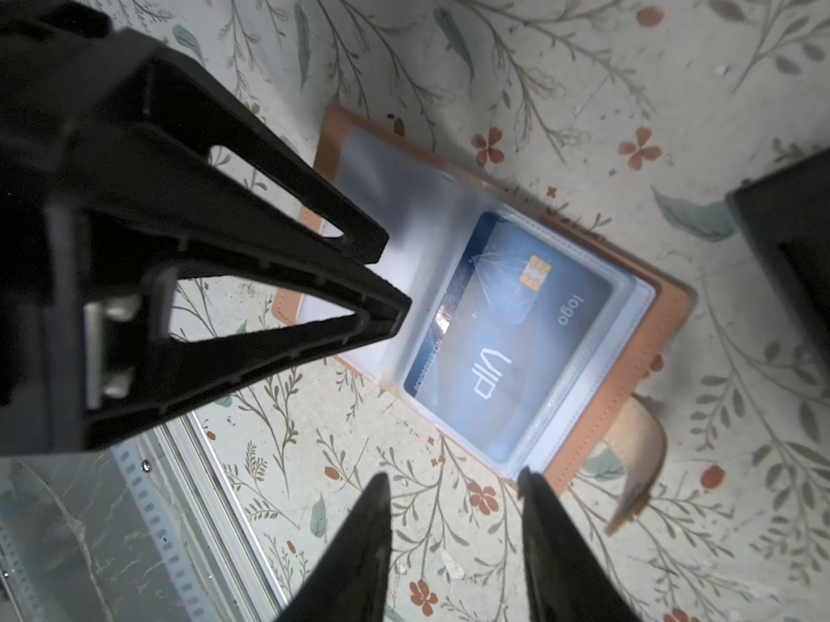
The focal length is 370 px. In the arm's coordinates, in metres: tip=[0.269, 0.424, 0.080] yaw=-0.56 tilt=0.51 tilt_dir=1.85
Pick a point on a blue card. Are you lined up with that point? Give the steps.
Blue card: at (524, 299)
Going straight down, the gripper lands at: (520, 402)
Error right in the image ≈ 0.000 m
Error up in the image ≈ 0.039 m
Image right, in the arm's axes = (cos(yaw), sin(yaw)) = (cos(-0.56), sin(-0.56)) = (0.847, -0.531)
Image up, in the arm's axes = (-sin(yaw), cos(yaw)) = (0.531, 0.847)
Move = error right × image right + error up × image up = 0.000 × (0.847, -0.531) + 0.039 × (0.531, 0.847) = (0.021, 0.033) m
Goal = tip + move = (0.269, 0.424) + (0.021, 0.033) = (0.290, 0.457) m
Distance to move = √(0.021² + 0.033²) = 0.039 m
Lined up (within 0.02 m)? 0.039 ≥ 0.02, so no
